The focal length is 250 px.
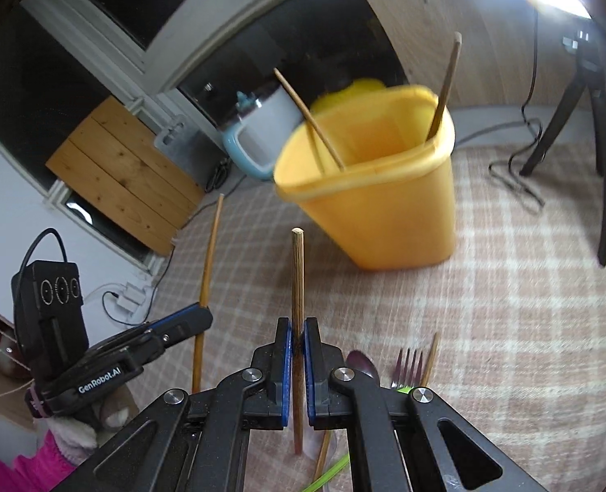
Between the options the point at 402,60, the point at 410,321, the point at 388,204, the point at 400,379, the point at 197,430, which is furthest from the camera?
the point at 402,60

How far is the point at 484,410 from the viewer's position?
0.430ft

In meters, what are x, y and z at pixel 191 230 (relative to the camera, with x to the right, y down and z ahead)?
(-0.293, -0.044, 0.619)

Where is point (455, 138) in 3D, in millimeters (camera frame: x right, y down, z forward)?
(233, -167, 311)

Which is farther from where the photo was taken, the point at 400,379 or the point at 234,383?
the point at 400,379

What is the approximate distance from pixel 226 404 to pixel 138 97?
2.793ft

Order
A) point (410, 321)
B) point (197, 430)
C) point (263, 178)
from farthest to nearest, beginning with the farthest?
point (263, 178) > point (410, 321) > point (197, 430)

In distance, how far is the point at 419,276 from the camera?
23.7 cm

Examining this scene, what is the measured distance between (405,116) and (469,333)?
0.672 ft

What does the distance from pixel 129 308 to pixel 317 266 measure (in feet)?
1.589

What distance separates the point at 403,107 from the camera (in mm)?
196

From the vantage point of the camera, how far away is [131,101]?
0.546 meters

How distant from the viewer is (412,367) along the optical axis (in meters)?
0.189

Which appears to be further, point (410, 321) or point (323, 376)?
point (410, 321)

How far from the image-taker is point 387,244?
21.8cm

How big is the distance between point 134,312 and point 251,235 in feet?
1.218

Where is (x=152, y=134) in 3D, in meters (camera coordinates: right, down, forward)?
(-0.429, -0.328, 0.585)

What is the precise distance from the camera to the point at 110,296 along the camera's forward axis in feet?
1.566

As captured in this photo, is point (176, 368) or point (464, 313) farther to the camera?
point (176, 368)

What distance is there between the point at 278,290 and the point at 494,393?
0.279 m

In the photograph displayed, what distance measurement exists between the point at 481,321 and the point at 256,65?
68.3 cm

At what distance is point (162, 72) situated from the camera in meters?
0.498

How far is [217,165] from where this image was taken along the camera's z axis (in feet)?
2.470
